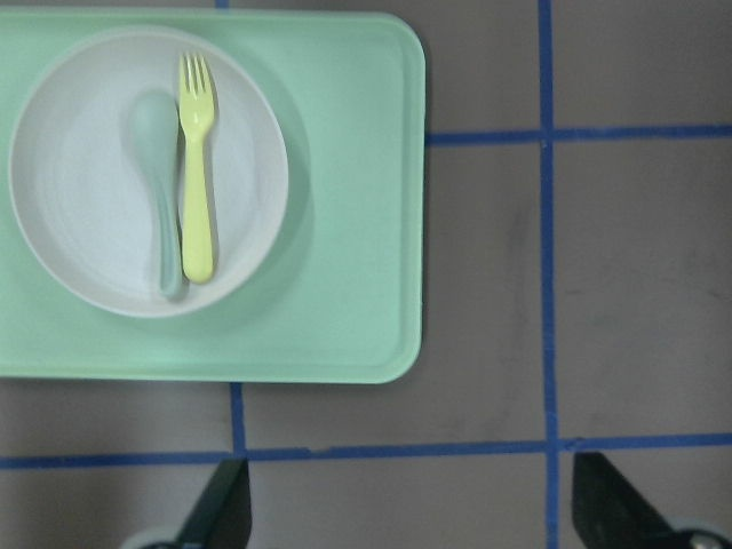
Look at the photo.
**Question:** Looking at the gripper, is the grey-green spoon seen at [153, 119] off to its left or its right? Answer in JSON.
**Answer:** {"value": "left"}

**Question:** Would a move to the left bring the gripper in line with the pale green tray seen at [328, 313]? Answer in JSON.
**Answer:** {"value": true}

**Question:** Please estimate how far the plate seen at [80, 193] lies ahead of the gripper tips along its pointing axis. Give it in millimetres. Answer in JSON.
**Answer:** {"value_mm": 247}

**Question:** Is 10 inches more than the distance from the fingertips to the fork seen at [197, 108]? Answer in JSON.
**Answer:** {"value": false}

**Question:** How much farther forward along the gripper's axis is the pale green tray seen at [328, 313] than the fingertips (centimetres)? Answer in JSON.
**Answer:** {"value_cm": 24.8}

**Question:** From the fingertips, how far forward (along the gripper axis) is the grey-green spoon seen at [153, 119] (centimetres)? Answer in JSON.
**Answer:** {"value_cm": 23.7}

